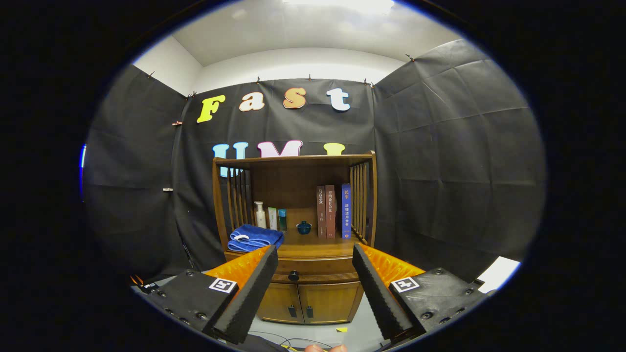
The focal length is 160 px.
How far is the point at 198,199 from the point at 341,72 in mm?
2003

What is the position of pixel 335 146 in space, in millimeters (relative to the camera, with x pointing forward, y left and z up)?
(1247, -146, 328)

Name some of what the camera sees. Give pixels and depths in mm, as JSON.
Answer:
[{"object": "small dark lidded cup", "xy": [303, 227], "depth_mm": 715}, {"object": "folded blue towel", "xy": [254, 237], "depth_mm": 535}, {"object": "wooden cabinet", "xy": [298, 274], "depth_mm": 453}]

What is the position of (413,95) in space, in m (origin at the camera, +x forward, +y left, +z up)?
(0.822, -0.698, 0.723)

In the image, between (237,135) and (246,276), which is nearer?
(246,276)

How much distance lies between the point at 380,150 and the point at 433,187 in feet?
1.981

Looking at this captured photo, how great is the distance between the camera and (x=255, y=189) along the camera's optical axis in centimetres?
82.7

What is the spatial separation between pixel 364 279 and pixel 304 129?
1291 millimetres

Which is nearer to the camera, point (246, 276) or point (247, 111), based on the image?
point (246, 276)

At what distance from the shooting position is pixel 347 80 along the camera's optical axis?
1.302 m

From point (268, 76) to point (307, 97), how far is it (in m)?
0.567

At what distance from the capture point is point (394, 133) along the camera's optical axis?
106.4 cm

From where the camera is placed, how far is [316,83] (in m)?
1.277

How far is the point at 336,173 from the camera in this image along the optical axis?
2.747ft

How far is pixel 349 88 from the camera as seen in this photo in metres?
1.296

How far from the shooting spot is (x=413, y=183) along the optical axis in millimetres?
895

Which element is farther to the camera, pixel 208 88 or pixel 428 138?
pixel 208 88

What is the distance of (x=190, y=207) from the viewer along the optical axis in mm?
1069
